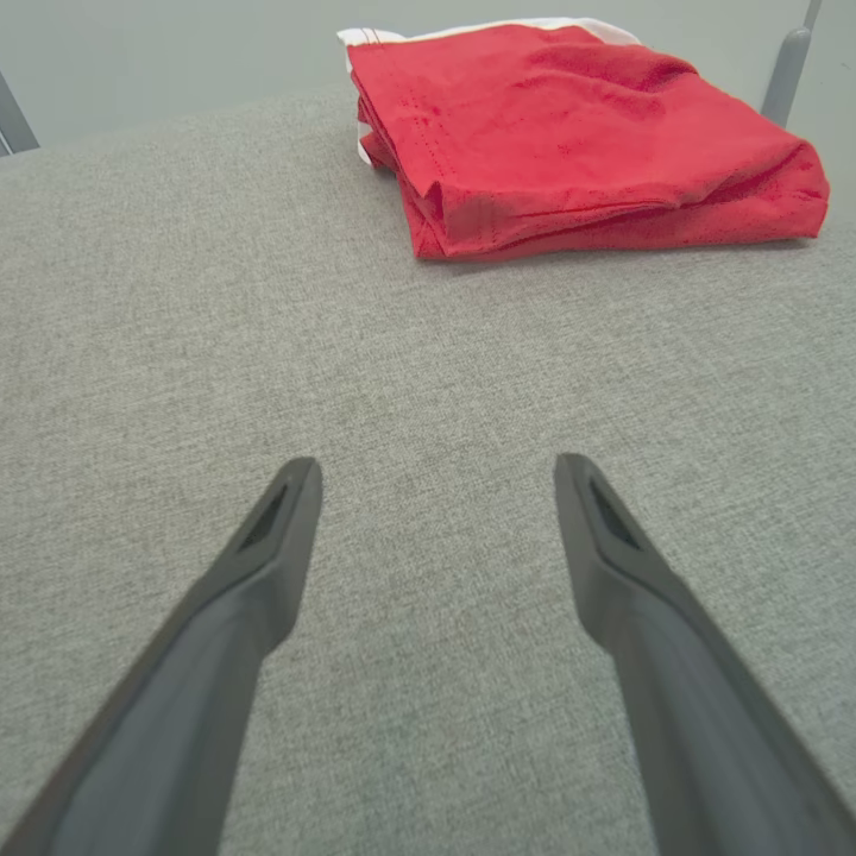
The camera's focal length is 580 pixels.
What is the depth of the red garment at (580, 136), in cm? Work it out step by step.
Real span ~ 17.1 cm
Opposite edges: (366, 150), (773, 124)
Span in pixels = sqrt((773 - 366)**2 + (150 - 124)**2) = 408 px
Depth = focal length * real span / span in pixels = 580 * 17.1 / 408 = 24.3 cm
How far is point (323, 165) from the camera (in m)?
0.278
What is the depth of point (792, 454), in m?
0.169
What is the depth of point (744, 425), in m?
0.176
